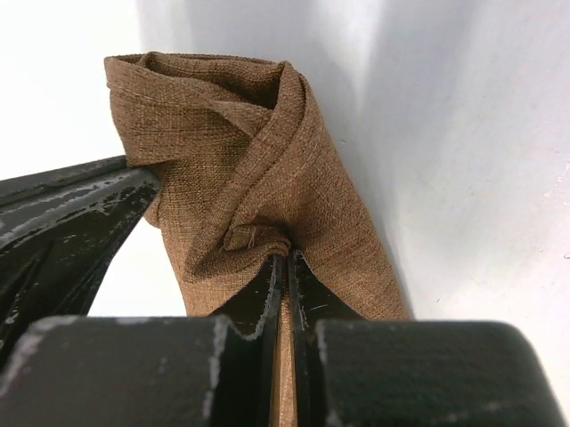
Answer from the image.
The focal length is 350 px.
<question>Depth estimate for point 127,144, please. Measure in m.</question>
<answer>around 0.116 metres</answer>
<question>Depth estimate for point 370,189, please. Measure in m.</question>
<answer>around 0.155 metres</answer>
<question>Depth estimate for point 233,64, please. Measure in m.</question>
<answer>around 0.129 metres</answer>
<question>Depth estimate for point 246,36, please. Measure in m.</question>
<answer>around 0.146 metres</answer>
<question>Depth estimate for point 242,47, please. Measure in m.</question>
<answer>around 0.149 metres</answer>
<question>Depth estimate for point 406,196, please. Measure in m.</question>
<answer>around 0.150 metres</answer>
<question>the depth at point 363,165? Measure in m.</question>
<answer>around 0.152 metres</answer>
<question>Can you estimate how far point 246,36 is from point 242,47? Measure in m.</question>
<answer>around 0.005 metres</answer>
